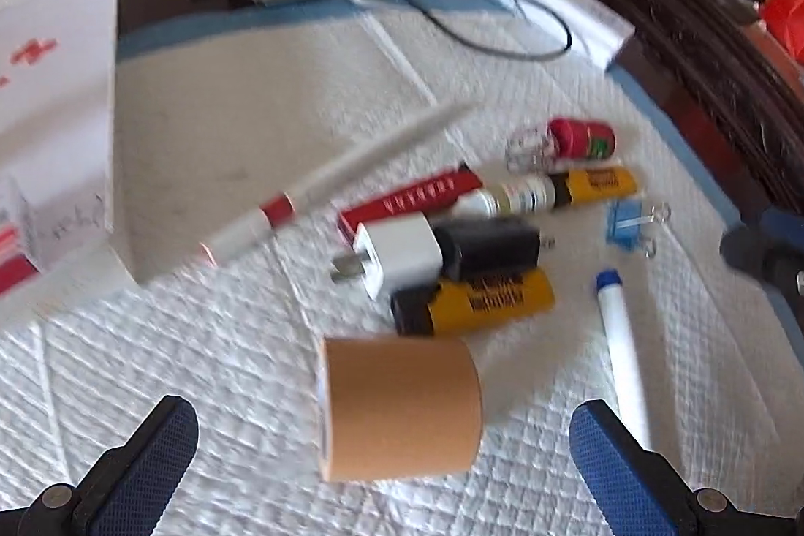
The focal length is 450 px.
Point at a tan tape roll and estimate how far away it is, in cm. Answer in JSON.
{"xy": [402, 403], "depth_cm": 12.9}
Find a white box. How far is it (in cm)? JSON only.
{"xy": [24, 76], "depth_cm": 21.4}
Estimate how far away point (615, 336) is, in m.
0.20
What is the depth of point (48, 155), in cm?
19.2
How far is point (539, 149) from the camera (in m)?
0.24
